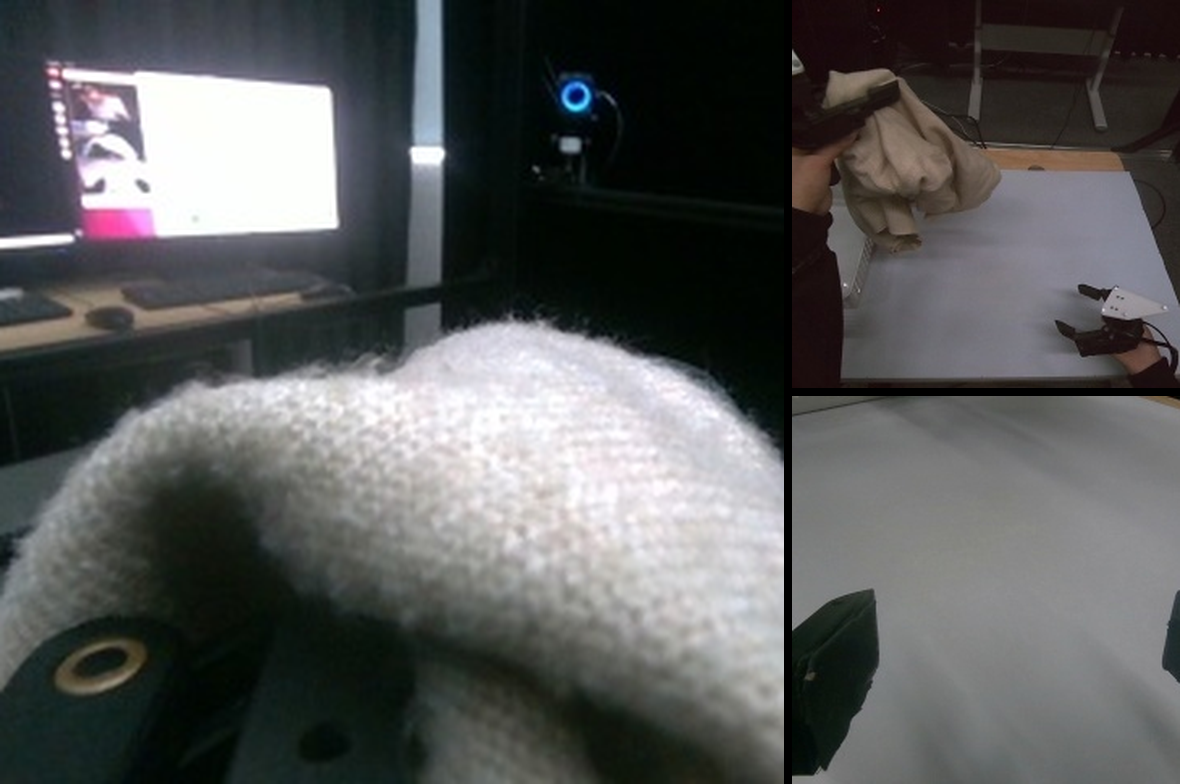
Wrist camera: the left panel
Operator: Distance of the spot at pixel (527,240) from the lens? [cm]
Robot: 148 centimeters
Operator: The spot at pixel (27,236): more than 80 centimeters from the lens or not?
Robot: Yes
Operator: How far is the spot at pixel (177,246) away from the spot at pixel (504,230)? [cm]
Robot: 73 centimeters
Operator: Which object has the greater depth, the spot at pixel (76,145) or the spot at pixel (368,236)?
Robot: The spot at pixel (368,236)
Operator: please estimate depth for the spot at pixel (181,576)
[cm]
Robot: 9 centimeters
Operator: At what distance from the camera does the spot at pixel (177,246) appear? [cm]
Robot: 166 centimeters
Operator: Tell me the distance from the camera to the spot at pixel (504,230). [cm]
Robot: 146 centimeters
